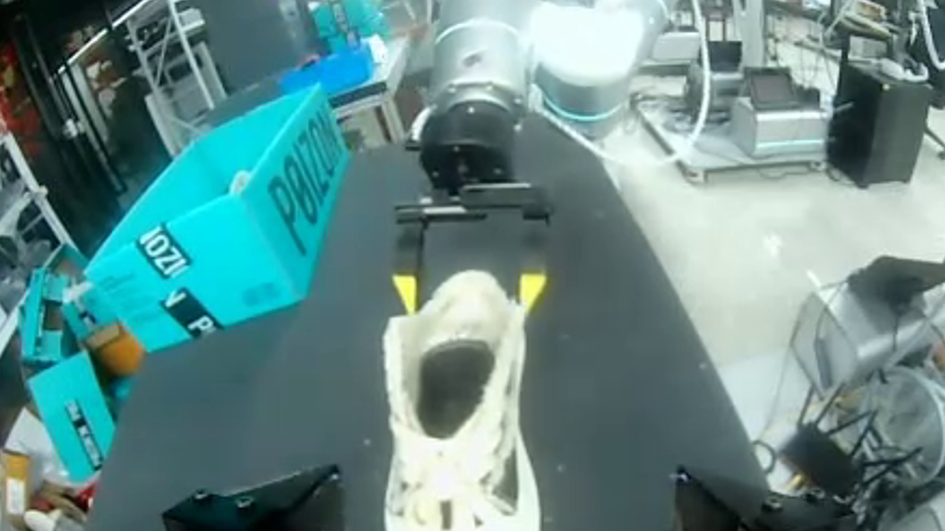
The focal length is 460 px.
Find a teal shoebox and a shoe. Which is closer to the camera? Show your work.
Teal shoebox: at (216, 247), depth ~ 41.5 cm
Shoe: at (460, 488), depth ~ 23.3 cm
Comparison: 23.3 < 41.5
Closer: shoe
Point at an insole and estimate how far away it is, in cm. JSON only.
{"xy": [456, 370], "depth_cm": 28.7}
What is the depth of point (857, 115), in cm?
140.7
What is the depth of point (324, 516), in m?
0.089
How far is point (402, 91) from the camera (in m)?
1.349
